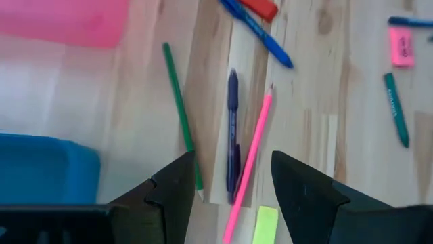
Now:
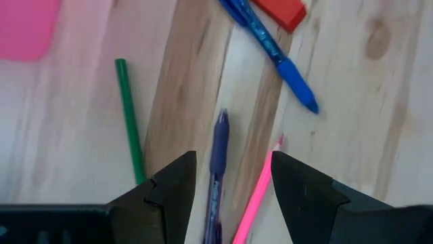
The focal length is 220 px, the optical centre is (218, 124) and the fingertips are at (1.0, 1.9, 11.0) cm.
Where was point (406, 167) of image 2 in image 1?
[356, 101]
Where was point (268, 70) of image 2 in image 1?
[258, 45]
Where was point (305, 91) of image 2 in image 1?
[283, 55]
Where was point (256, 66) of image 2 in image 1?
[250, 43]
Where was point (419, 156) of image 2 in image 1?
[363, 93]
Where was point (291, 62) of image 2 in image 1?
[272, 38]
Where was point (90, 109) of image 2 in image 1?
[148, 76]
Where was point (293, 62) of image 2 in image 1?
[273, 39]
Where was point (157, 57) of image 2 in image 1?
[188, 41]
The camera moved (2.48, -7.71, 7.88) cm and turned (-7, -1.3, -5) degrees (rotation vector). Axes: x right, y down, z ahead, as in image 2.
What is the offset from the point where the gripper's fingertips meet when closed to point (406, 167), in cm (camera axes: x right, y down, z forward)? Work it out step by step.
Match in image 1: (356, 101)
Lens distortion: small
Corrected for the turn = (356, 101) rotated by (7, 1.3, 5) degrees = (368, 86)
Shift in y = 86 - 167 = -81 px
Pixels from centre = 86 - 124 = -38 px
Depth = (focal length * move down - pixels from centre * move ahead) / shift = (220 * (-7.71) - (-38) * 7.88) / (-81) = (-1696.2 - (-299.44)) / (-81) = -1396.76 / (-81) = 17.2 cm
Right of the camera ≈ 15.0 cm
Down from the camera ≈ 3.5 cm
From the fingertips = (right, down, depth) - fingertips = (15.0, 3.5, 17.2) - (1.0, 1.9, 11.0) = (14.0, 1.6, 6.2) cm
Would the fingertips close on that exact spot? no
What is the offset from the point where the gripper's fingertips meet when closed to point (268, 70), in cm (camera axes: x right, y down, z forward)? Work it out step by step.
Match in image 1: (258, 45)
Lens distortion: small
Corrected for the turn = (258, 45) rotated by (7, 1.3, 5) degrees = (274, 17)
Shift in y = 17 - 70 = -53 px
Pixels from centre = 17 - 124 = -107 px
Depth = (focal length * move down - pixels from centre * move ahead) / shift = (220 * (-7.71) - (-107) * 7.88) / (-53) = (-1696.2 - (-843.16)) / (-53) = -853.04 / (-53) = 16.1 cm
Right of the camera = (x - centre x) * depth / focal length = (268 - 218) * 16.1 / 220 = 3.7 cm
Down from the camera = (y - centre y) * depth / focal length = (70 - 124) * 16.1 / 220 = -4.0 cm
From the fingertips = (right, down, depth) - fingertips = (3.7, -4.0, 16.1) - (1.0, 1.9, 11.0) = (2.7, -5.9, 5.1) cm
Would the fingertips close on that exact spot? no
